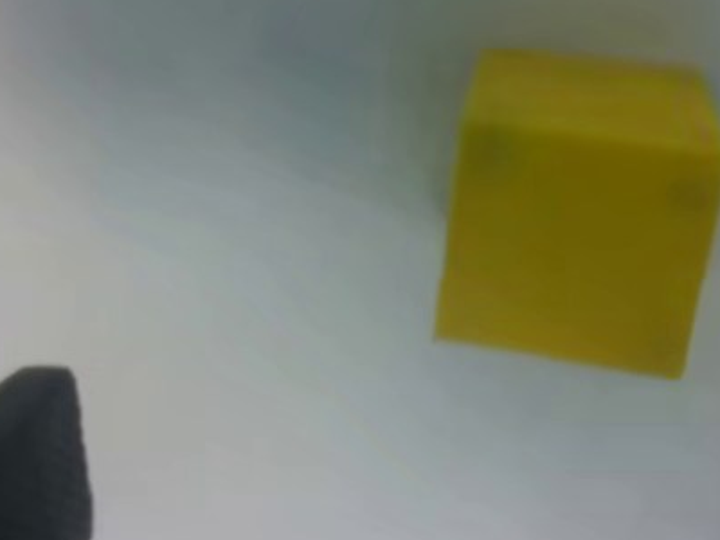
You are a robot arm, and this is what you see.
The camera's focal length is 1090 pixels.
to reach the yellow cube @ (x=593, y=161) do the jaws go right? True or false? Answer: true
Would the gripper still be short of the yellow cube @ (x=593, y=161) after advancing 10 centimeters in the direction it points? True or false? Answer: false
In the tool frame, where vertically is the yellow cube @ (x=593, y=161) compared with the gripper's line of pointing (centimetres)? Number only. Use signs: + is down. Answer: -0.9
